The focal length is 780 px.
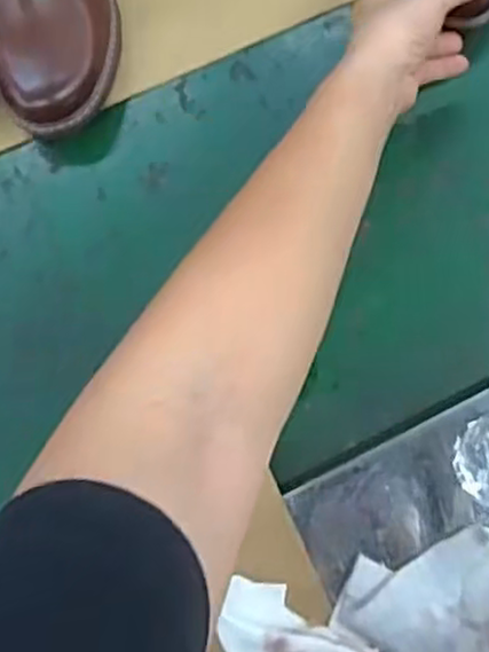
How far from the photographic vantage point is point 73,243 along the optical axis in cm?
56.9

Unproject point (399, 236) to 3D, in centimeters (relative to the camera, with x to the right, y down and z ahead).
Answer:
(11.1, -6.4, 54.8)

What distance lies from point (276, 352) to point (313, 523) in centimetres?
18.8

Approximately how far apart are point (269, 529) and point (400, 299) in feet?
0.56

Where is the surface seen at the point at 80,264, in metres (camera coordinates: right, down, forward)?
(-0.113, -0.046, 0.566)

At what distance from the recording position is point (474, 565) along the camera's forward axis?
0.48 meters

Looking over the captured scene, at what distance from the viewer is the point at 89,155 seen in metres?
0.58

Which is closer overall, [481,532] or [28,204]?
[481,532]

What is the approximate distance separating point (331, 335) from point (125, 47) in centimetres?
27.2

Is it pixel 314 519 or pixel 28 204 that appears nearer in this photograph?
pixel 314 519

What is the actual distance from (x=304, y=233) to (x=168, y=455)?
12.7cm

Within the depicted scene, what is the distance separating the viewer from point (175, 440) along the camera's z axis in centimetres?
29.8

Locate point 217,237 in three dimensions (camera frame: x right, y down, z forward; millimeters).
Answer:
(-12, -40, 348)

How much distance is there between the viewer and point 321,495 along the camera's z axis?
0.51 meters

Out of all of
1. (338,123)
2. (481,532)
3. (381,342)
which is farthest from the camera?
(381,342)

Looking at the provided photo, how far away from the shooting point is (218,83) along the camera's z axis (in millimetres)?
573

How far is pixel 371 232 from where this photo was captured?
55.4 cm

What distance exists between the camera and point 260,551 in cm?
50.3

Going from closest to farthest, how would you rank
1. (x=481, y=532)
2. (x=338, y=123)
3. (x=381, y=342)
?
(x=338, y=123) → (x=481, y=532) → (x=381, y=342)

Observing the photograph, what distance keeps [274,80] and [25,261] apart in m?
0.22

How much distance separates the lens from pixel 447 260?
1.783 ft

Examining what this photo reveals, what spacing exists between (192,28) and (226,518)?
1.369 feet
